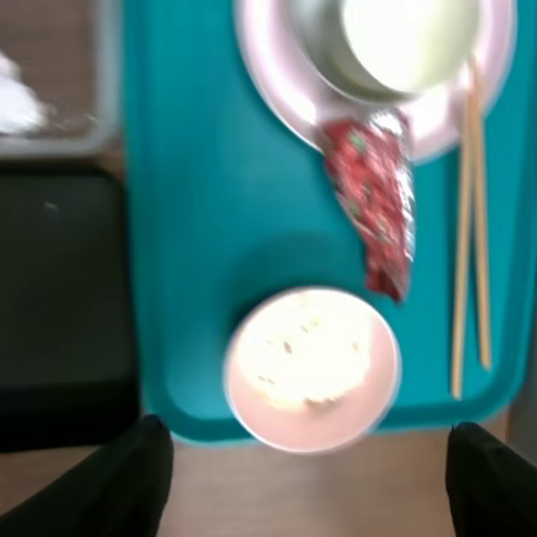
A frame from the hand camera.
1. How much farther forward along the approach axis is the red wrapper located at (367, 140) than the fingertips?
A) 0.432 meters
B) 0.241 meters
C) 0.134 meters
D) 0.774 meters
B)
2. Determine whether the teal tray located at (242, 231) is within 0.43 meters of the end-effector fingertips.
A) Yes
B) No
A)
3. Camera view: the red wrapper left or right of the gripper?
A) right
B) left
A)
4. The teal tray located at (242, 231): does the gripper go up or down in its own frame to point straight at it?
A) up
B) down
B)
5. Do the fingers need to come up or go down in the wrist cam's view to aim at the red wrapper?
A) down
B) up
B)
